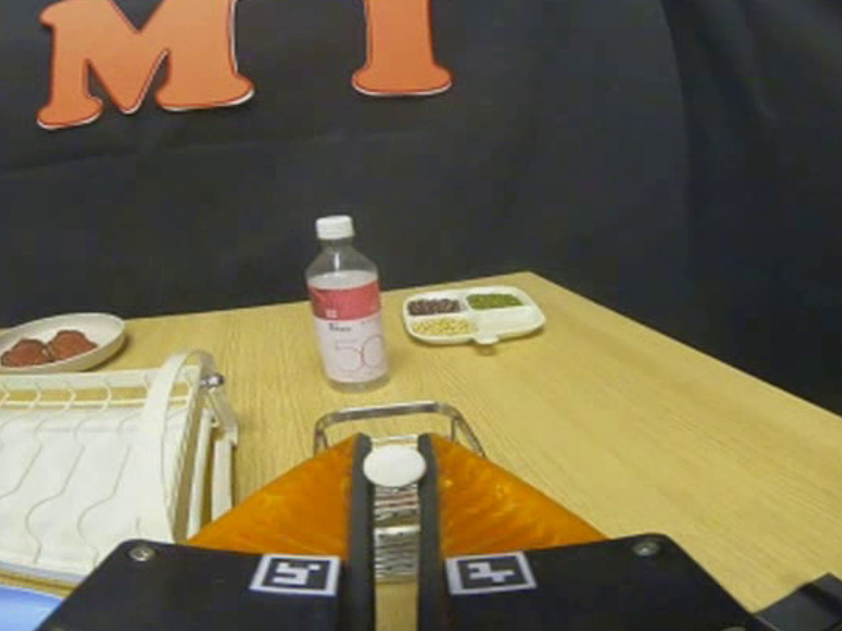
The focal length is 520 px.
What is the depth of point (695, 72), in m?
0.780
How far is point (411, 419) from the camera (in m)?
0.404
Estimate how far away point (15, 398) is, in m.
0.418
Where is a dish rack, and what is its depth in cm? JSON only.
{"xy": [16, 470], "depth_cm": 29.7}
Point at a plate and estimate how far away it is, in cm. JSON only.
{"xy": [107, 324], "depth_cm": 61.3}
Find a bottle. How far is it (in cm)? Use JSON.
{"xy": [340, 271], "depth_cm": 43.3}
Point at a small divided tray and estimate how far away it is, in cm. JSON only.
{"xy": [481, 319], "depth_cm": 57.8}
